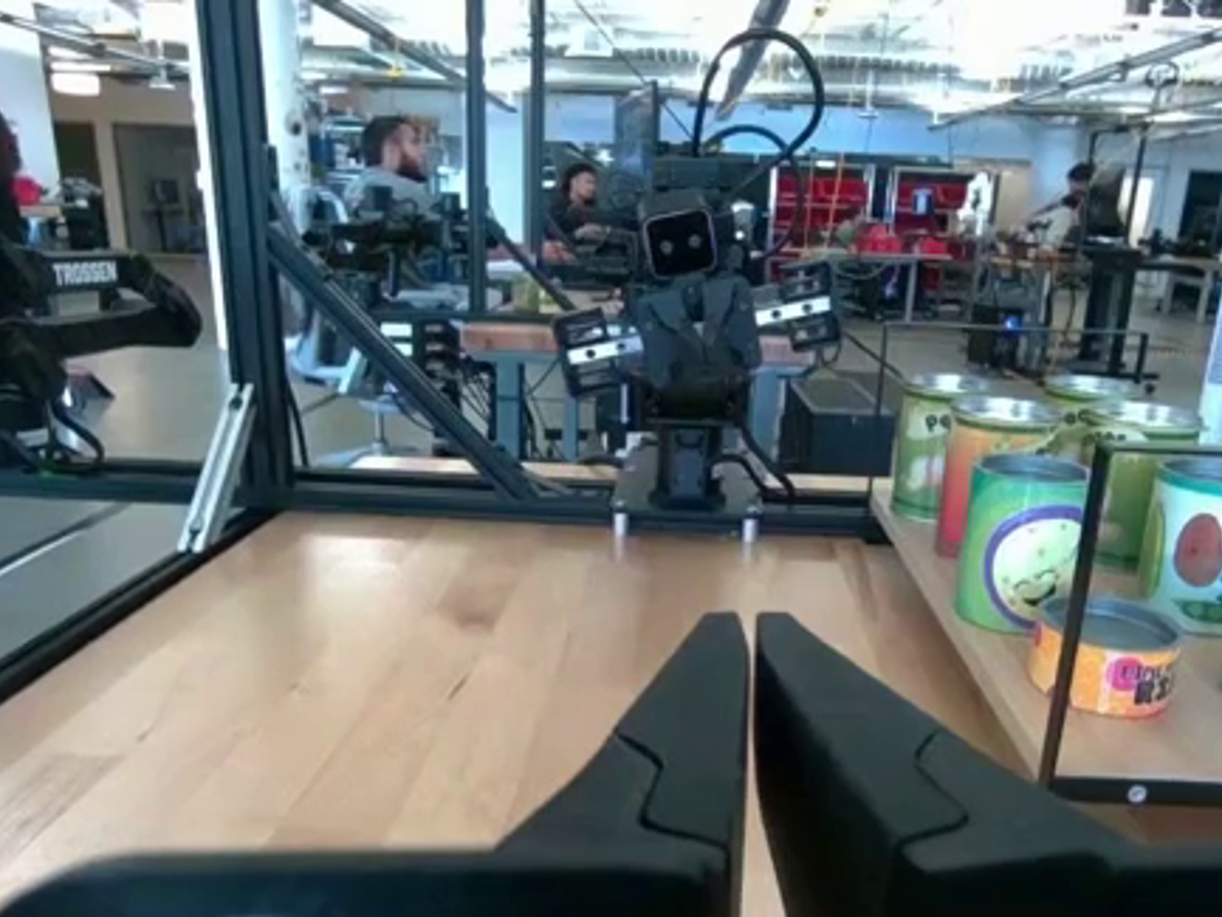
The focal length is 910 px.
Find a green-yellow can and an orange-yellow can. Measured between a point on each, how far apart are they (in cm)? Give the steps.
Green-yellow can: pixel (915, 489), depth ≈ 67.6 cm
Orange-yellow can: pixel (1121, 681), depth ≈ 40.3 cm
Difference across the image ≈ 9.1 cm
Depth difference = 67.6 − 40.3 = 27.3 cm
Total distance = √(difference across the image² + depth difference²) = √(9.1² + 27.3²) = 28.8 cm
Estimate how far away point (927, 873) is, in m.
0.06
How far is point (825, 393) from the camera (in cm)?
311.3
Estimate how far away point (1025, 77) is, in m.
4.80
